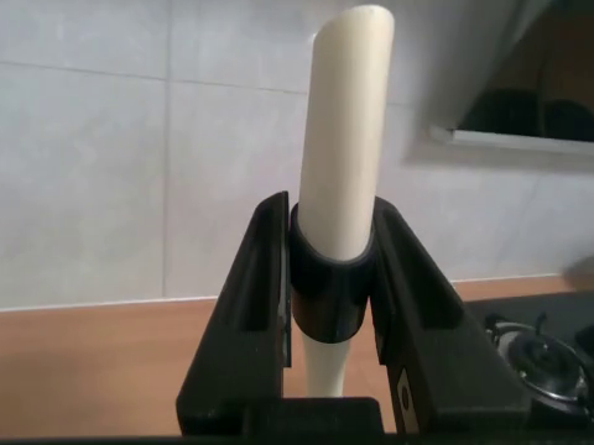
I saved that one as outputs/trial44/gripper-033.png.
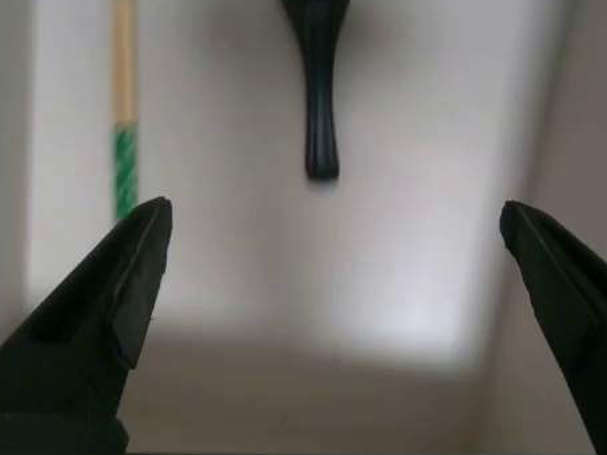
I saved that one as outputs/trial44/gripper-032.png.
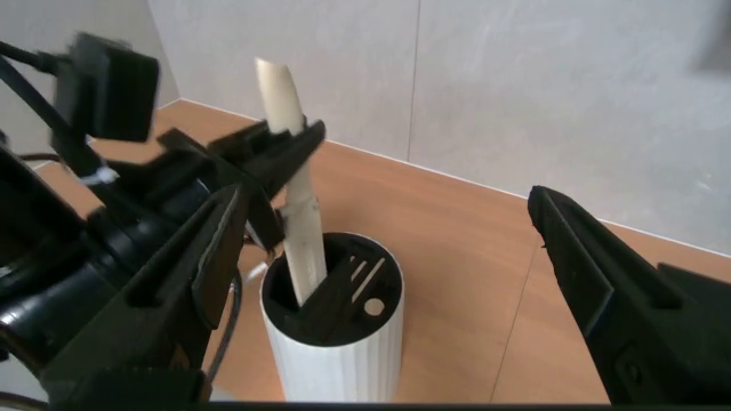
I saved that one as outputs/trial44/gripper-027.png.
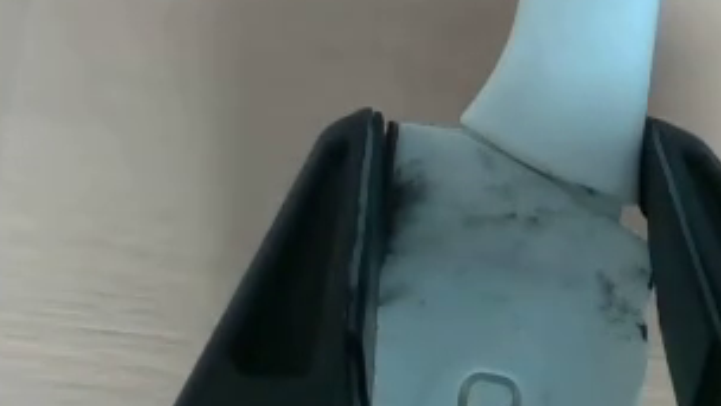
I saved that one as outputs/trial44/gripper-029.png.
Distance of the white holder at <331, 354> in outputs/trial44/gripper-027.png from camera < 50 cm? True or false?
True.

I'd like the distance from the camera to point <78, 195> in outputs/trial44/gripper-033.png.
Estimated at 61.1 cm.

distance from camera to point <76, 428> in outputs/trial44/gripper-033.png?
That's 49.5 cm.

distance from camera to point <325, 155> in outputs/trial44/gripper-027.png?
The camera is 95.5 cm from point <325, 155> in outputs/trial44/gripper-027.png.

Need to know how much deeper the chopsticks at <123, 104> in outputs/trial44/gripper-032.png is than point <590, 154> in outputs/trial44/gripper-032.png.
About 5.4 cm further away.

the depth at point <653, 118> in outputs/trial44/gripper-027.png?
It's about 60.3 cm away.

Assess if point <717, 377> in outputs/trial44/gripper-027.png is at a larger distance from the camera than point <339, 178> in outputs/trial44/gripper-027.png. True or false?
False.

